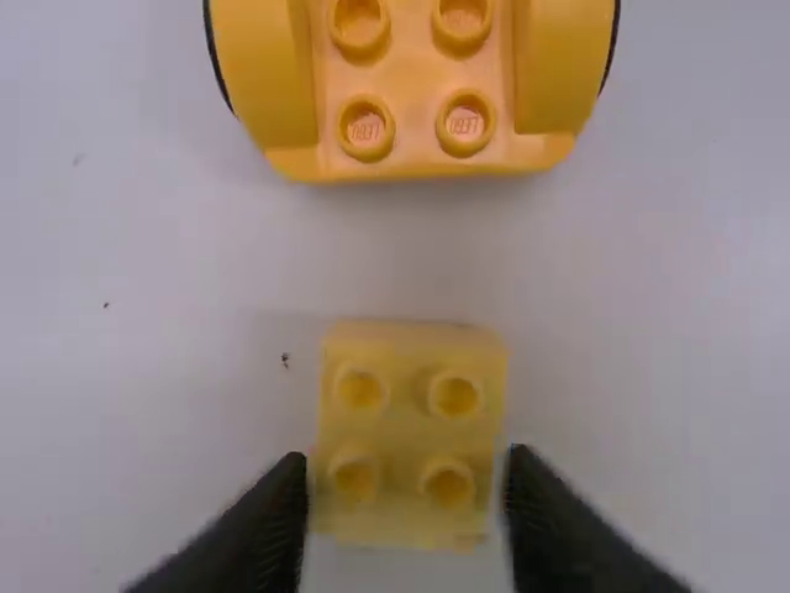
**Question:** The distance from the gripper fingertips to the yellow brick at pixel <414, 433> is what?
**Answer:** about 1.5 centimetres

